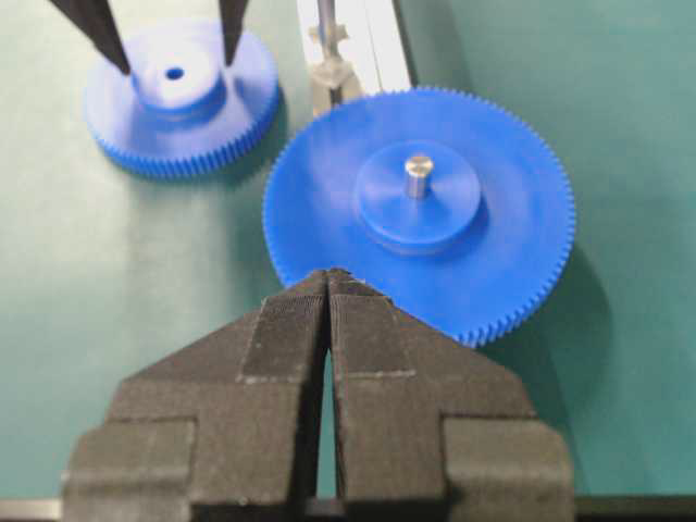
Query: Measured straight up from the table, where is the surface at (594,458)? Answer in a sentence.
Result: Its height is 0.0cm.
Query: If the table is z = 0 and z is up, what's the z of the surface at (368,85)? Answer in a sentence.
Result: It's 2.0cm up.
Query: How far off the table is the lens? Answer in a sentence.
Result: It's 34.3cm up.
